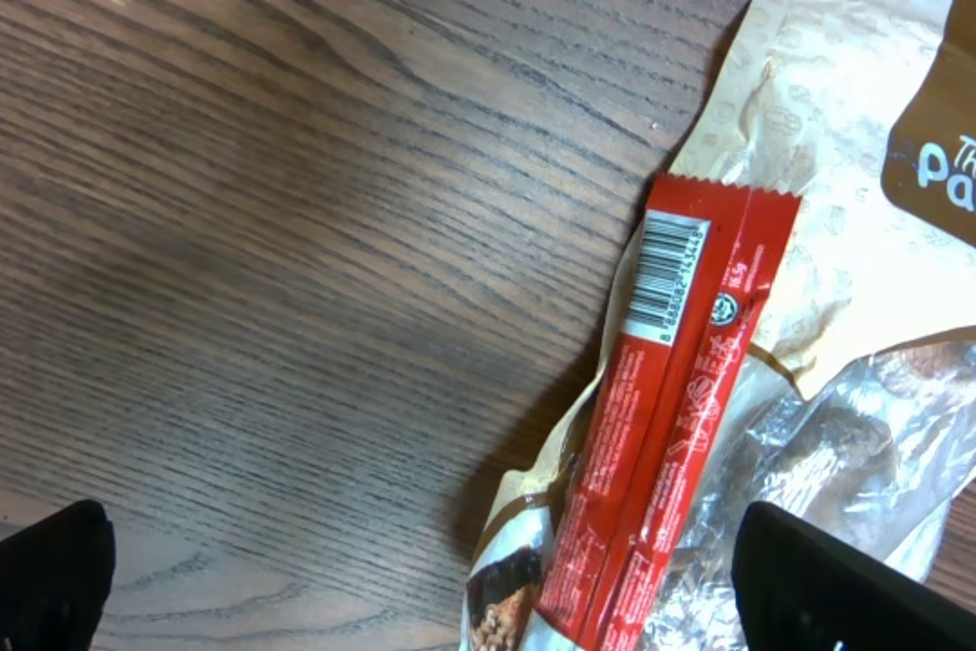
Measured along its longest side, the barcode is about 3 cm.
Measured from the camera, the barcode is 15 cm away.
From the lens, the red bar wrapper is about 14 cm away.
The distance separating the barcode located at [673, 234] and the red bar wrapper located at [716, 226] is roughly 1 cm.
